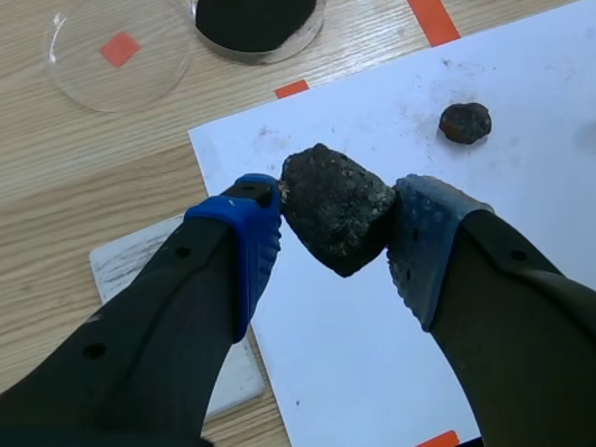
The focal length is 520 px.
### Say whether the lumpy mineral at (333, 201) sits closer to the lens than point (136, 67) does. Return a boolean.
True

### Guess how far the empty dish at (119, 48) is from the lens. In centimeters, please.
32 cm.

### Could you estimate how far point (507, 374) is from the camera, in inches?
4 in.

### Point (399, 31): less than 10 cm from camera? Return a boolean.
False

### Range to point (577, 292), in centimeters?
9 cm.

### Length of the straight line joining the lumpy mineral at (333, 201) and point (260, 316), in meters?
0.13 m.

